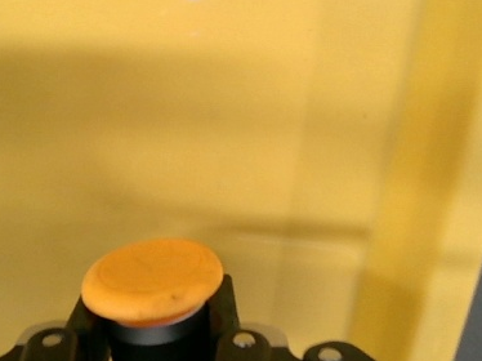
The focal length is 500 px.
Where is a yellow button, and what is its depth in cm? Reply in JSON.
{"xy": [155, 284], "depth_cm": 12.9}
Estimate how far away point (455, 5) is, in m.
0.143
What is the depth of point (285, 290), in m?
0.185
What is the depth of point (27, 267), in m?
0.186
